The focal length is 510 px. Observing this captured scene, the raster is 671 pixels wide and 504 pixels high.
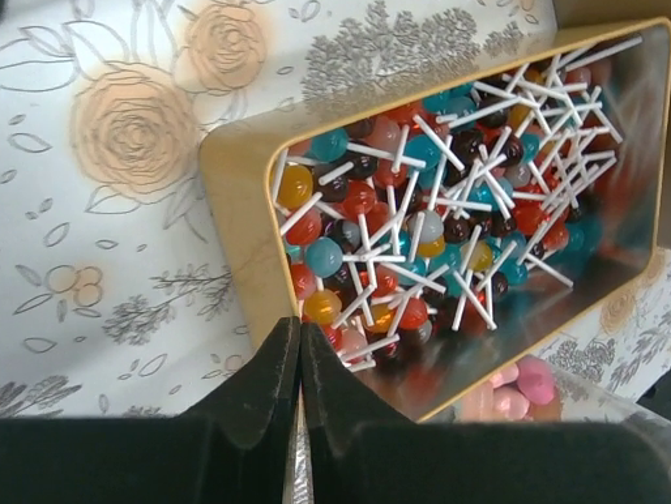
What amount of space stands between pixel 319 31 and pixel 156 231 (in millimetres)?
90

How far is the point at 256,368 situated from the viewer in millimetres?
102

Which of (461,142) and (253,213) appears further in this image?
(461,142)

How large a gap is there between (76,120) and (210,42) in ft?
0.16

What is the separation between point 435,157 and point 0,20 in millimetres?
149

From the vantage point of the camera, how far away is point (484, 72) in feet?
0.60

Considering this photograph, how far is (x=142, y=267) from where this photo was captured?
168 millimetres

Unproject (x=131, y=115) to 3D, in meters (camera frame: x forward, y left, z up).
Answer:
(0.155, 0.063, 0.042)

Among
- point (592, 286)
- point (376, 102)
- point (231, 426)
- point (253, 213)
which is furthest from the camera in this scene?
point (592, 286)

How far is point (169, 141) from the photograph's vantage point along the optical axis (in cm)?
16.3

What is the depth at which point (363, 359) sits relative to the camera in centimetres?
22.2

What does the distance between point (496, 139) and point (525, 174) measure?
0.074 ft

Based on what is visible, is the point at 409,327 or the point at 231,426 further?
the point at 409,327

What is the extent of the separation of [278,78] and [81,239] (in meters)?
0.09

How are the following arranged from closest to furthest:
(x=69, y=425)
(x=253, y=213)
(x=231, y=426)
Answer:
(x=69, y=425) → (x=231, y=426) → (x=253, y=213)

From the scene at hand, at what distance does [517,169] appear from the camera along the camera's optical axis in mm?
229

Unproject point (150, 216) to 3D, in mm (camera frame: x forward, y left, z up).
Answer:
(165, 61, 12)

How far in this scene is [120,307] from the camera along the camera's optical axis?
0.17 metres

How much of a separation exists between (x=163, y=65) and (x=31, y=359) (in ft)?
0.33

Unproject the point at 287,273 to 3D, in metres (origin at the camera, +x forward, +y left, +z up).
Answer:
(0.145, 0.014, -0.006)

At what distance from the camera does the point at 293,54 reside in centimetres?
17.9

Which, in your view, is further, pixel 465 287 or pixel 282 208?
pixel 465 287

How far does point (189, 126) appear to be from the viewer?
165 mm
